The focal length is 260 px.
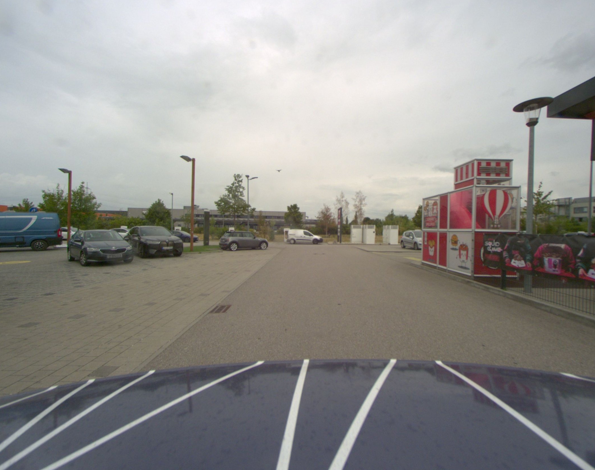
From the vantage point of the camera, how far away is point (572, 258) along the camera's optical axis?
4.00 meters

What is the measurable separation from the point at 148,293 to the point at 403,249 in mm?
18808

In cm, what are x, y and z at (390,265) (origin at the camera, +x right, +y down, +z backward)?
(413, 134, -1127)

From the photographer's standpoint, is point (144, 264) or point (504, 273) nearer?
point (504, 273)

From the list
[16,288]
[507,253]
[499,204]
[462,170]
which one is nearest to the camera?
[507,253]

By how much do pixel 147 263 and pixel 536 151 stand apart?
14464 millimetres

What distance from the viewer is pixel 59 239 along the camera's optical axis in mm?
17700

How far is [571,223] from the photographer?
6667cm

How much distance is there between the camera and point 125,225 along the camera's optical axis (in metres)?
36.2

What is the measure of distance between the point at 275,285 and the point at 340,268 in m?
3.92

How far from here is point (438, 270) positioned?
27.7ft

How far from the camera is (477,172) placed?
830 centimetres

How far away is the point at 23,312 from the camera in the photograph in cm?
536

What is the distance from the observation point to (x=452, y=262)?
7.57 m

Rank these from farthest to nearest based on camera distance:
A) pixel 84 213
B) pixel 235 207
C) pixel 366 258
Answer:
pixel 84 213
pixel 235 207
pixel 366 258

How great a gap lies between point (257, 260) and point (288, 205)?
86.0ft

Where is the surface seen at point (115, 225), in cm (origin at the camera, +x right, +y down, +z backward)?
(-2490, -136, -3634)

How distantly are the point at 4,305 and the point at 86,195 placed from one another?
2034 centimetres

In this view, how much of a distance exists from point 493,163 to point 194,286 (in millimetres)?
10270

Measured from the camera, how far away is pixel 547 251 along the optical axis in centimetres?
447

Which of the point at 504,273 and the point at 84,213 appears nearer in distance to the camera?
the point at 504,273

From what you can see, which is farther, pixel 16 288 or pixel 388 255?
pixel 388 255

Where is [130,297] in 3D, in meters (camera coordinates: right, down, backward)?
(-4.09, 1.53, -6.51)
